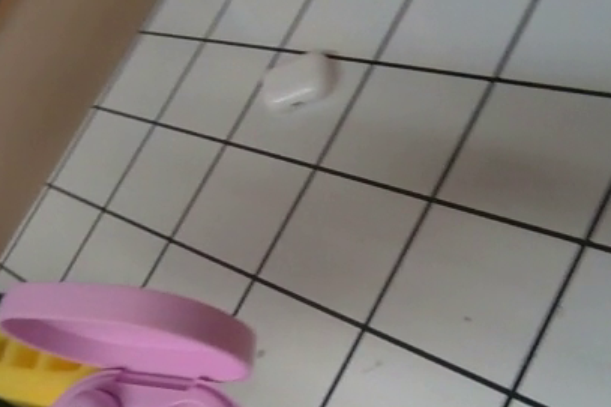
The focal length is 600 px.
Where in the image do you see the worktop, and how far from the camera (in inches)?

545,365, 13 inches

